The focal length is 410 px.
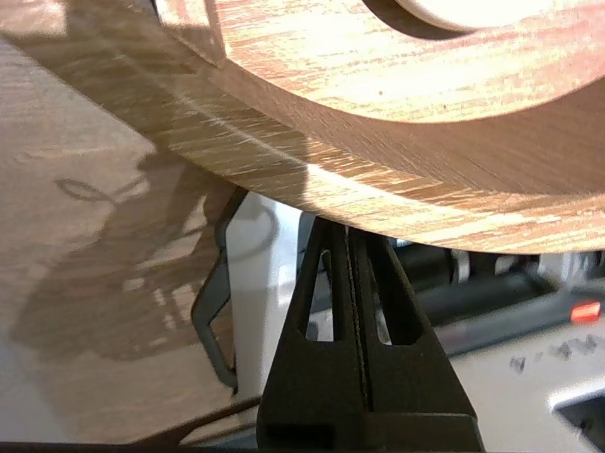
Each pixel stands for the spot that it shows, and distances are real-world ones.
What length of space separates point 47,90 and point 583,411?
31.77 inches

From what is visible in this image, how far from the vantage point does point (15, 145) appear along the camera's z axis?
699 millimetres

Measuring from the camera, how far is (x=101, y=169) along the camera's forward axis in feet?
2.40

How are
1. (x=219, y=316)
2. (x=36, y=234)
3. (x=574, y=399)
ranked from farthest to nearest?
(x=36, y=234), (x=219, y=316), (x=574, y=399)

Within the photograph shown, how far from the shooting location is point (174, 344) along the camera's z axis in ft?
2.89

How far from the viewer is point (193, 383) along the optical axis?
92.9 centimetres

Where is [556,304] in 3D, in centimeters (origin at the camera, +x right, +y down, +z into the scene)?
(19.9, 6.2, 31.3)

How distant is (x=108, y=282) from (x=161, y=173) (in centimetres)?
24.9

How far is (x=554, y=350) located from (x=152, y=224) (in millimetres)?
687

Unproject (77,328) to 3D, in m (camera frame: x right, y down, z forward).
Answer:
(-0.461, 0.209, 0.838)

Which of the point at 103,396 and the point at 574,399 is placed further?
the point at 103,396

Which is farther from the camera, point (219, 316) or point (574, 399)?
point (219, 316)

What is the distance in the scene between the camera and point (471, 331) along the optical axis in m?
0.31

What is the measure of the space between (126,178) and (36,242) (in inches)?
8.39

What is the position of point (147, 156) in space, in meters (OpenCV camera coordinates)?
(-0.276, -0.125, 0.731)

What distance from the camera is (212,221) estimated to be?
2.584 ft

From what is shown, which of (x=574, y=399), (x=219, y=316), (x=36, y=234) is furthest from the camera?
(x=36, y=234)

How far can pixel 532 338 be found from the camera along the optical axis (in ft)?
0.94

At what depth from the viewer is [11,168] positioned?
2.335 ft

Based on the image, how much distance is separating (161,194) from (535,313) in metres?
0.64

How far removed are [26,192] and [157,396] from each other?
51.5 centimetres

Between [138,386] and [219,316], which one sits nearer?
[219,316]

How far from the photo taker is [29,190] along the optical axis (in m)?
0.73
